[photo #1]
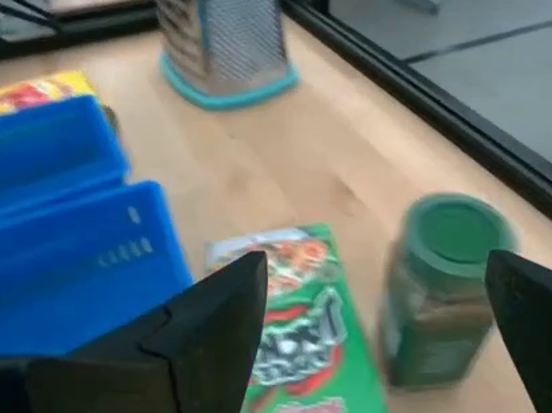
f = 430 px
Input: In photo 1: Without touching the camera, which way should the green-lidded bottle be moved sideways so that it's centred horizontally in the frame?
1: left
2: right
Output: 1
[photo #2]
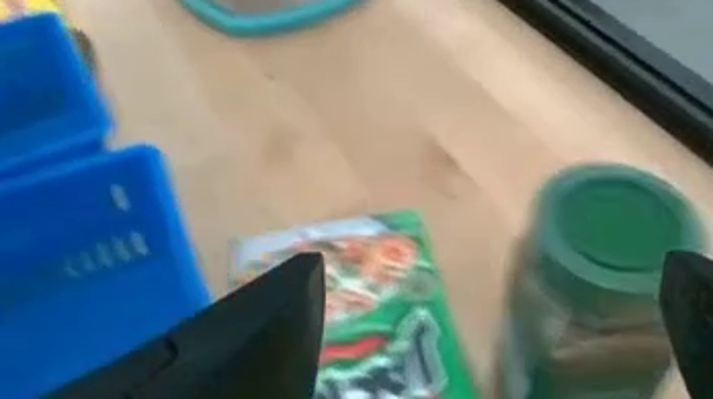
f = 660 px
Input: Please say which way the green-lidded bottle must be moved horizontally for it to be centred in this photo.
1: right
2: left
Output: 2
